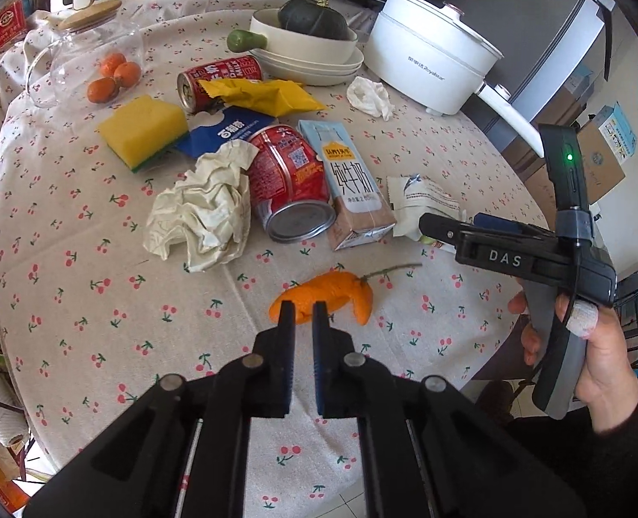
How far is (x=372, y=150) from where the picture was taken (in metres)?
0.269

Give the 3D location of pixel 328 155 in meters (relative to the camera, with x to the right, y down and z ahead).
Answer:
(0.008, -0.084, 0.203)

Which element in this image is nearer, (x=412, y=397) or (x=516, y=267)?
(x=412, y=397)

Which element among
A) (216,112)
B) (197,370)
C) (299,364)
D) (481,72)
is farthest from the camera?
(481,72)

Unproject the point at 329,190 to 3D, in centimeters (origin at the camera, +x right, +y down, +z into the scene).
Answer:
(0.7, -4.7, 17.7)

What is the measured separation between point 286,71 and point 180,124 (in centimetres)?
16.4

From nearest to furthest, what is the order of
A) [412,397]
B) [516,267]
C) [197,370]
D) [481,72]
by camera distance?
1. [412,397]
2. [516,267]
3. [197,370]
4. [481,72]

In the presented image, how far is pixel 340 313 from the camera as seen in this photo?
0.192 metres

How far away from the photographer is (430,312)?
21.3cm

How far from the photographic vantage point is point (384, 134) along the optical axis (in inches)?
11.51

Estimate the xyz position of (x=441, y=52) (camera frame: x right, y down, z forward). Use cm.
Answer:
(18.8, -29.8, 26.6)

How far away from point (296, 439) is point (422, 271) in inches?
6.86

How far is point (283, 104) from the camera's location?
0.210 meters

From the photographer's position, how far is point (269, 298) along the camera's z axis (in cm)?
18.1

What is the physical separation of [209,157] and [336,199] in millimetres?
95

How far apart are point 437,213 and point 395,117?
18.7cm

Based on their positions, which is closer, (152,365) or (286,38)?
(152,365)

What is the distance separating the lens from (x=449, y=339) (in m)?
0.206

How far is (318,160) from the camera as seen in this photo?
0.180 m

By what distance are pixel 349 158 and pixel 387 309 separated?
0.128 metres

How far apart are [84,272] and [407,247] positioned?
274mm

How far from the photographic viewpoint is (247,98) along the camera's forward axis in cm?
18.7

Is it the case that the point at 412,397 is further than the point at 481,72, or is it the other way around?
the point at 481,72
